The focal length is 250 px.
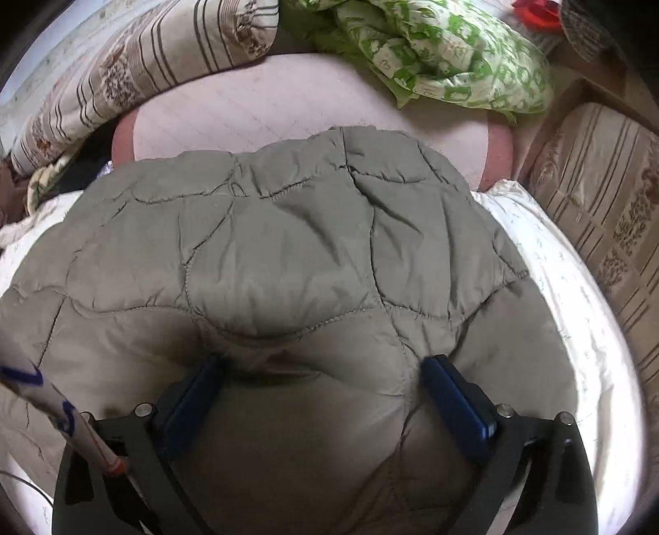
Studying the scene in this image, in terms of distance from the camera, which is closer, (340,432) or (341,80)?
(340,432)

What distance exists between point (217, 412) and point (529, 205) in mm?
545

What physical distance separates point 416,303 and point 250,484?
0.103m

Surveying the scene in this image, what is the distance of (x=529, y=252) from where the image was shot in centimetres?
26.5

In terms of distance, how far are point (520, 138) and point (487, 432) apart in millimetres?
592

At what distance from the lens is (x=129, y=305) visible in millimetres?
99

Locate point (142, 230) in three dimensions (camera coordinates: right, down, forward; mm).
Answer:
(-100, -28, 108)

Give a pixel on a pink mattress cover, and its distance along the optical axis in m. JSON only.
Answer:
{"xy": [288, 119], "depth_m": 0.320}

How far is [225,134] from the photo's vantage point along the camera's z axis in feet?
1.052

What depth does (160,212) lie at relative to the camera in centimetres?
12.0

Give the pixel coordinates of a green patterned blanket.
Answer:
(444, 58)

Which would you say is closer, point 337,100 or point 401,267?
point 401,267

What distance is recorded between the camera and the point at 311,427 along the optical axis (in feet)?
0.264

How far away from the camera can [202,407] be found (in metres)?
0.077

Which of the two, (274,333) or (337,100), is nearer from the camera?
(274,333)

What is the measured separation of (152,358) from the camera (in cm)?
9.4

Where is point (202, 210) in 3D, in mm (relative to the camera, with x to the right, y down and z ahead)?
(-71, -41, 128)

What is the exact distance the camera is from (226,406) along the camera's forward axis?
8.8cm

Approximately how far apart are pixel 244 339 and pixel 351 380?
4.9cm
